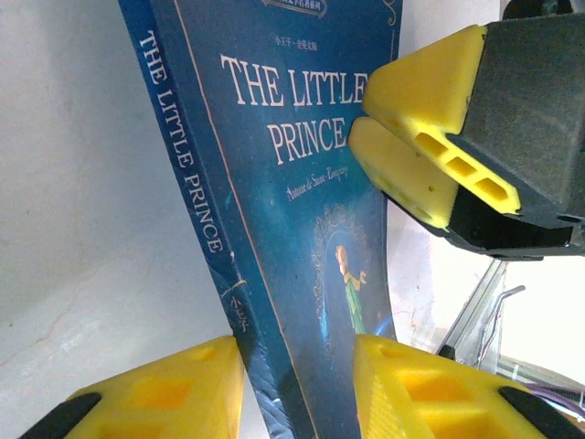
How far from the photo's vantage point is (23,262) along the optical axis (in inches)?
3.68

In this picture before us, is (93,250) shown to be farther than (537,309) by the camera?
No

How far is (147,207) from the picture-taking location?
0.378 ft

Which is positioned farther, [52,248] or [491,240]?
[491,240]

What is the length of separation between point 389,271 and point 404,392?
19.8 centimetres

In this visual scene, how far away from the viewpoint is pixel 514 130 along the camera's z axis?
0.099m

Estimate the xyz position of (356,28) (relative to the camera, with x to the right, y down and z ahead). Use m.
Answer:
(0.029, -0.085, 0.159)

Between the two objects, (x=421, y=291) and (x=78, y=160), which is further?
(x=421, y=291)

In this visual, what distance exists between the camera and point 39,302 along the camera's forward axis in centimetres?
9.8

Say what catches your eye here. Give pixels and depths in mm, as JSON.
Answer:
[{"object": "book", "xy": [302, 183], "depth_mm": 130}]

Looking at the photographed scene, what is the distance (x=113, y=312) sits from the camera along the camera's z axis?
0.114 metres

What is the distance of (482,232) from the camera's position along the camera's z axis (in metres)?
0.165

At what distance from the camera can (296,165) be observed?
127 millimetres

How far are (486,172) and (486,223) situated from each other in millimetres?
67

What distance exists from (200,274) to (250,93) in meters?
0.069

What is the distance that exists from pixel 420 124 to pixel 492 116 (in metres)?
0.019

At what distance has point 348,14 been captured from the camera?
153 mm

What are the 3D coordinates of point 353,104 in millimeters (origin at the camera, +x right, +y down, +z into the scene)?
(28, -53, 168)
